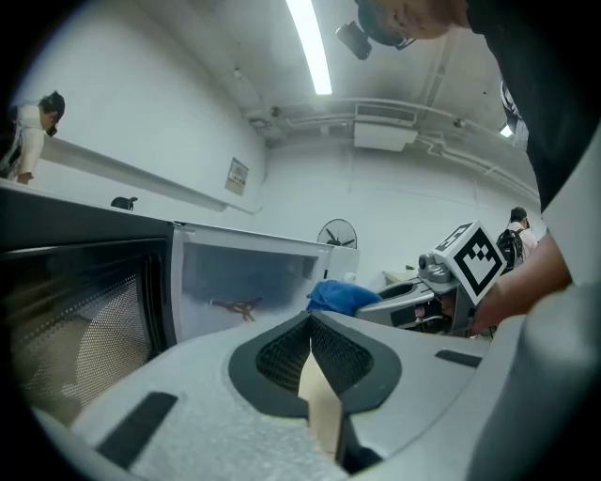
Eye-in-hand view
Of pixel (197, 278) and pixel (210, 192), the more remote from the camera is pixel (210, 192).
Along the camera's viewing axis, pixel (232, 325) is 0.9ft out.
The estimated depth of pixel (278, 287) from the camera is 1.6ft.
In this image, the depth of pixel (196, 138) is roughly 4.4ft.
The estimated depth of pixel (419, 188) from the camera is 6.6ft.
